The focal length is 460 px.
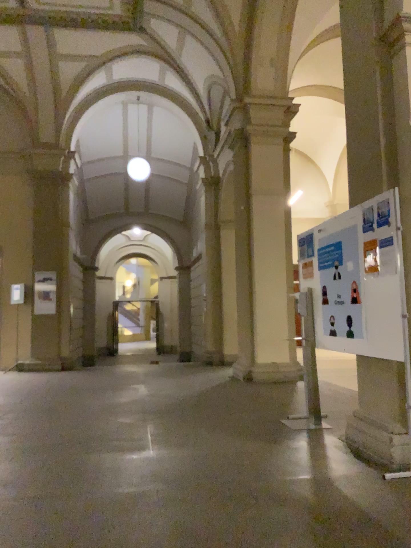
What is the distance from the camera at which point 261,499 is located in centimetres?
267

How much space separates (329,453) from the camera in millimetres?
3479

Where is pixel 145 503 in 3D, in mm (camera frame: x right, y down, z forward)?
(-342, 1360, 2646)

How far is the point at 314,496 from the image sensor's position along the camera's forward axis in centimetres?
269

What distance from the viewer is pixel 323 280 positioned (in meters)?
4.35

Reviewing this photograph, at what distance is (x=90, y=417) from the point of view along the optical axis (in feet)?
15.7

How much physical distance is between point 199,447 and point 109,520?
53.0 inches

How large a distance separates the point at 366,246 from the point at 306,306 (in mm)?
1442

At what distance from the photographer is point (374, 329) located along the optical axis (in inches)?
139

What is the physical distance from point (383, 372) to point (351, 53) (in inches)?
106

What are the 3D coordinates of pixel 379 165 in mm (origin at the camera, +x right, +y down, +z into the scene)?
(1339, -793, 3514)

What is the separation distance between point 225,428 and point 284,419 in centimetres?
69

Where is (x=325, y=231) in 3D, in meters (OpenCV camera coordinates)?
(1.13, -0.35, 4.28)

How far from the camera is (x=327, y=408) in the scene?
4.91 meters

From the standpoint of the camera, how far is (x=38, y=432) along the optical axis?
4.25 metres

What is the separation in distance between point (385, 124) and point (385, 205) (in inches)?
25.9

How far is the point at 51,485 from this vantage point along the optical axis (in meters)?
2.94
